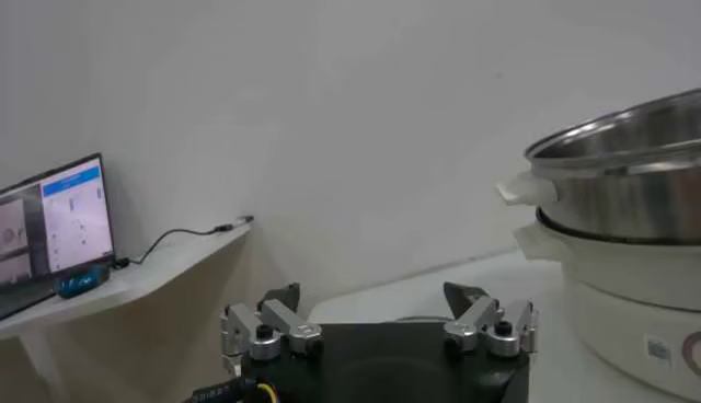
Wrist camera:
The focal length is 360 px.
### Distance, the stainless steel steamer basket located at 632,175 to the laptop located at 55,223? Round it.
101 centimetres

